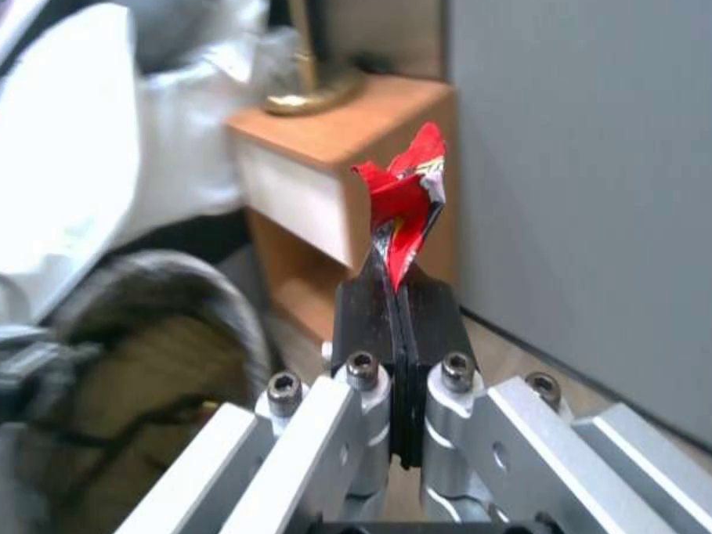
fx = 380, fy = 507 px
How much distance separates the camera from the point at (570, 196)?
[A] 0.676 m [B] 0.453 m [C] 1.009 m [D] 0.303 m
A
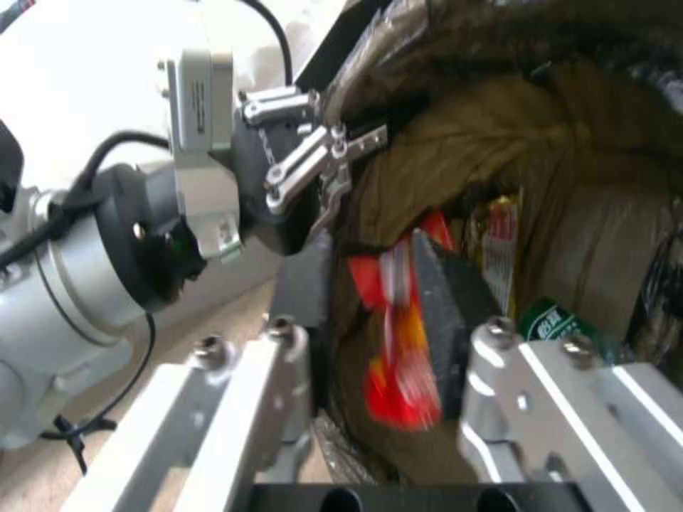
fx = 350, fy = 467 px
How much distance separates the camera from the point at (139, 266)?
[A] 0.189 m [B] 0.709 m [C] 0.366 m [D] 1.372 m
A
